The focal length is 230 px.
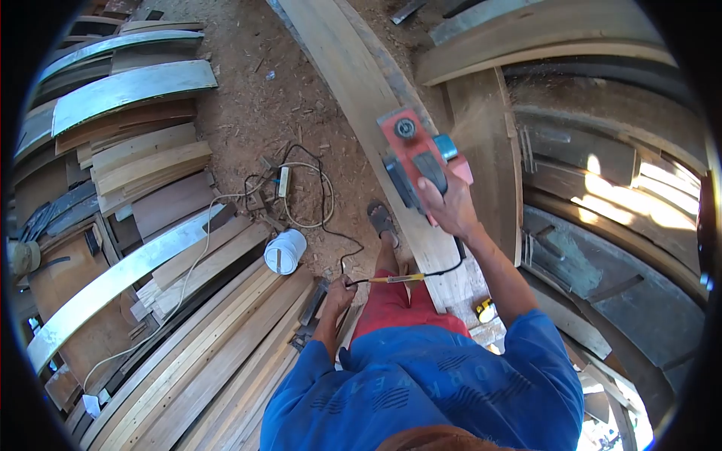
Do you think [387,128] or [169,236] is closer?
[387,128]

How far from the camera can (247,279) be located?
109.6cm

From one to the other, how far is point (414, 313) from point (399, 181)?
397 mm

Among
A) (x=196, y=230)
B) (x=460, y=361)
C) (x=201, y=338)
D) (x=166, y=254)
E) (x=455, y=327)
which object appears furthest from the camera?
(x=196, y=230)

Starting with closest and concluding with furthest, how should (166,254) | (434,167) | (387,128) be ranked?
(434,167)
(387,128)
(166,254)

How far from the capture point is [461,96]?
72.0 centimetres

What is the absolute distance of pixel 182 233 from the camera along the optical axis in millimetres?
1015

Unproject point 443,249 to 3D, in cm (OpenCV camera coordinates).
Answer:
(20.9, 5.0, 56.1)

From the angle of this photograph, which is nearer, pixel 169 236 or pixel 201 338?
pixel 201 338

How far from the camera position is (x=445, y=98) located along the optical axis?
811 millimetres

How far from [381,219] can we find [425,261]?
2.031 feet

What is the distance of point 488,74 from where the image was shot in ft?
1.757

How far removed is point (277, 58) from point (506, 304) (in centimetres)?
147.5

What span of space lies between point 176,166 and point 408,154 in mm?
1267

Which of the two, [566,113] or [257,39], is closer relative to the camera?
[566,113]

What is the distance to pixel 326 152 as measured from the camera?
1.144 metres

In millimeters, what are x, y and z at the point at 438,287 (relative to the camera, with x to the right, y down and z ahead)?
(214, 162, 603)

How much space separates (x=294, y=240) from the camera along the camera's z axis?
1.180 meters

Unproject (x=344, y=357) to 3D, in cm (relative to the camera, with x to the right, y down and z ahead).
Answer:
(-4.6, 35.1, 56.3)

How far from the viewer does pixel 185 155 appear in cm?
103.4

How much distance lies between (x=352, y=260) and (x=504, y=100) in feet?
3.613

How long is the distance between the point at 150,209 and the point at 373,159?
1.342 metres

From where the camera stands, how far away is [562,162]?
0.477m
